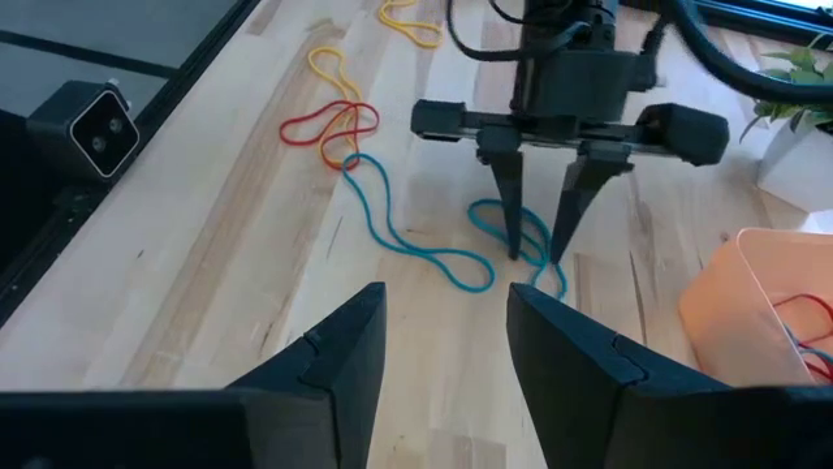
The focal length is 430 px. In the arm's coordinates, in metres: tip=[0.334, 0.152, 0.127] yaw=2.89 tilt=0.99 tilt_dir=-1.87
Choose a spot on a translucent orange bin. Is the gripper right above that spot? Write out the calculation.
Translucent orange bin: at (771, 266)
Going straight down, the gripper lands at: (413, 425)
Offset right in the image: about 0.234 m
Offset up in the image: about 0.095 m
Image right, in the arm's axes = (cos(yaw), sin(yaw)) = (cos(2.89), sin(2.89)) = (-0.969, 0.249)
Image up, in the arm's axes = (-sin(yaw), cos(yaw)) = (-0.249, -0.969)
Move = offset right * image right + offset up * image up = 0.234 * (-0.969, 0.249) + 0.095 * (-0.249, -0.969) = (-0.250, -0.034) m
Goal = tip + move = (0.334, 0.152) + (-0.250, -0.034) = (0.084, 0.118) m
Distance to move = sqrt((-0.250)^2 + (-0.034)^2) = 0.252 m
Lined up (within 0.02 m)? 0.252 >= 0.02, so no
